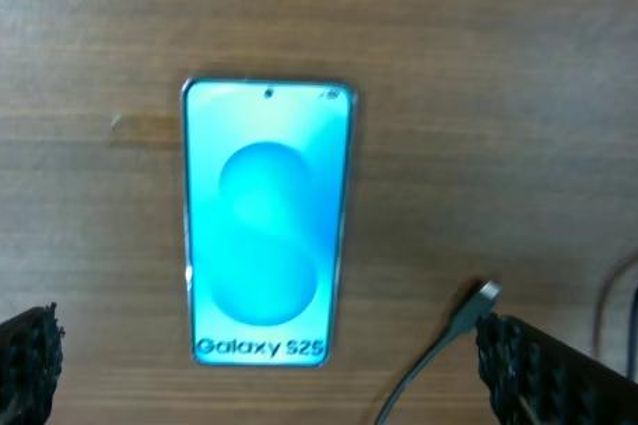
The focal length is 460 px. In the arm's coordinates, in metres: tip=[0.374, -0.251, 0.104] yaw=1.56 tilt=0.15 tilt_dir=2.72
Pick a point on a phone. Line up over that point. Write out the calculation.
Phone: pixel (267, 129)
Spot straight below the gripper: (262, 174)
Error right in the image ≈ 0.002 m
Error up in the image ≈ 0.020 m
Image right, in the arm's axes = (cos(yaw), sin(yaw)) = (cos(1.56), sin(1.56)) = (0.011, 1.000)
Image up, in the arm's axes = (-sin(yaw), cos(yaw)) = (-1.000, 0.011)
Move = error right × image right + error up × image up = 0.002 × (0.011, 1.000) + 0.020 × (-1.000, 0.011) = (-0.020, 0.002) m
Goal = tip + move = (0.374, -0.251) + (-0.020, 0.002) = (0.354, -0.249) m
Length of the move = √((-0.020)² + 0.002²) = 0.02010 m
Lined up before the move (within 0.02 m)? 0.02010 ≥ 0.02, so no
